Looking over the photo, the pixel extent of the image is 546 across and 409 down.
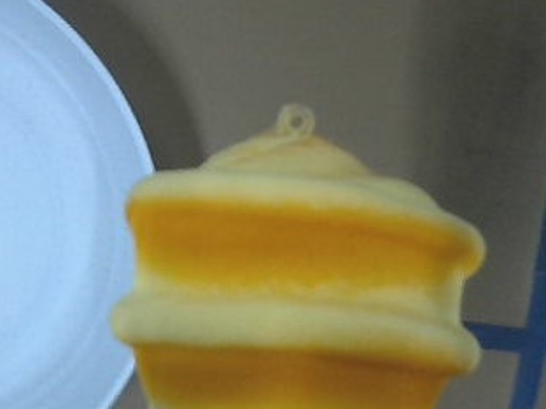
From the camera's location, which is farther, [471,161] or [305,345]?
[471,161]

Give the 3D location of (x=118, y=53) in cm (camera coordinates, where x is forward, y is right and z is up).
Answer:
(28.5, -5.5, 5.3)

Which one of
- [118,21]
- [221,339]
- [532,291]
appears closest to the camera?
[221,339]

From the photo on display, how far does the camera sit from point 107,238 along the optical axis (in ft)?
0.948

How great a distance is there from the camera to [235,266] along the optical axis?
0.121 meters

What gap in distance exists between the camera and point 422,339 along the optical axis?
0.417 feet

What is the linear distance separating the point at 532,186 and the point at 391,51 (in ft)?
0.236

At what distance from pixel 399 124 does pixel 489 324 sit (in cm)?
8.4

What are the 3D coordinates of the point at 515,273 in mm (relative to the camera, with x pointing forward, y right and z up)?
(309, 90, -26)

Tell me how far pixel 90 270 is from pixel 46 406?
5.3cm

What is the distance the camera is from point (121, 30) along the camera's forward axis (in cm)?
28.3

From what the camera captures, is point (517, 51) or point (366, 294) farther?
point (517, 51)

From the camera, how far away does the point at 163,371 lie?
0.122m

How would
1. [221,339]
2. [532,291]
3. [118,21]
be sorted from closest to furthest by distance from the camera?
[221,339]
[118,21]
[532,291]

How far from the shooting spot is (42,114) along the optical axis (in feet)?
0.928

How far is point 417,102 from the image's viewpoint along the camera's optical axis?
0.964ft

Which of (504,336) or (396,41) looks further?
(504,336)

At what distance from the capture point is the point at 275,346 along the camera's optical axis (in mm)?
119

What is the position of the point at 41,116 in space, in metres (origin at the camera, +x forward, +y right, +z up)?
(0.283, -0.082, 0.031)

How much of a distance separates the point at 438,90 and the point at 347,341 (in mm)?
189

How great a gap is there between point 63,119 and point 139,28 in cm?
4.1

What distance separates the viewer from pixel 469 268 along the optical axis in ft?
0.483

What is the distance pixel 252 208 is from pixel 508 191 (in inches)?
7.97
